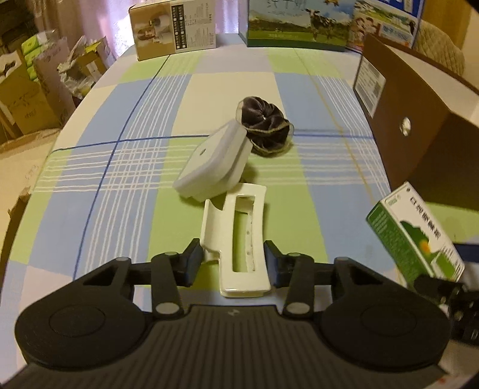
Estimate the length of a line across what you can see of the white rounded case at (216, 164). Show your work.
Actual span ≈ 7.4 cm
Opposite edges: (182, 197), (247, 137)
Span in pixels = √((247 - 182)² + (197 - 137)²) = 88 px
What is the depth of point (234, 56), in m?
0.40
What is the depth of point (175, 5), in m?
0.33
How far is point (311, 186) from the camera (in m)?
0.21
